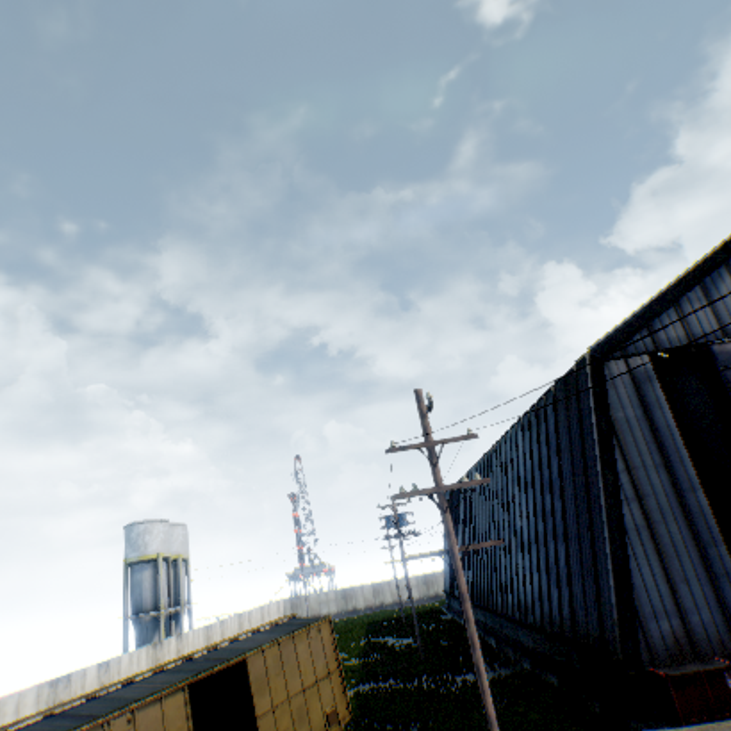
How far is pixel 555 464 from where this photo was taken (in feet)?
82.5

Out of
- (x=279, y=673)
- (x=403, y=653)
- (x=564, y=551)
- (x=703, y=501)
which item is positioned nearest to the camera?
(x=279, y=673)

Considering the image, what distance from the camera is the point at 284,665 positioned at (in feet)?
62.4

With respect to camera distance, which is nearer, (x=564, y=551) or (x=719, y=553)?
(x=719, y=553)

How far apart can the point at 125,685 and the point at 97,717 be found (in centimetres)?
261

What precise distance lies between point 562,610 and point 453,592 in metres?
33.3

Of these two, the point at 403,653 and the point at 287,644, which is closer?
the point at 287,644

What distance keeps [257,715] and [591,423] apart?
14157 mm

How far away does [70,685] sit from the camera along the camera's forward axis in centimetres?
2392

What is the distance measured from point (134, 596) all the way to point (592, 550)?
44445 millimetres

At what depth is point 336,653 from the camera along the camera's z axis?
21839 millimetres

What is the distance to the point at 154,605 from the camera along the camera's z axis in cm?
5175

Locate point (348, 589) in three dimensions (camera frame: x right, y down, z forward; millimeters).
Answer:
(-2617, 29457, 79725)

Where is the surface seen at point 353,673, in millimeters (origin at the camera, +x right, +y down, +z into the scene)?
(-859, 18048, 35946)

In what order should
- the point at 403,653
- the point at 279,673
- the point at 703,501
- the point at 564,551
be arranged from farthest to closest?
the point at 403,653
the point at 564,551
the point at 703,501
the point at 279,673

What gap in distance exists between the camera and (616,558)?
19.5 meters

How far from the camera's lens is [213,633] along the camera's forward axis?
147 feet

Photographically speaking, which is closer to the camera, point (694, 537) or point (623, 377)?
point (694, 537)

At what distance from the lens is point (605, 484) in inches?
796

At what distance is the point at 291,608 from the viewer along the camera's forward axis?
78997mm

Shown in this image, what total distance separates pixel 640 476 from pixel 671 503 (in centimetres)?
117

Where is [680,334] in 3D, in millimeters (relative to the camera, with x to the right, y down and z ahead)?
(11623, -1284, 21866)

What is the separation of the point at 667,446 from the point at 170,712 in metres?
17.3
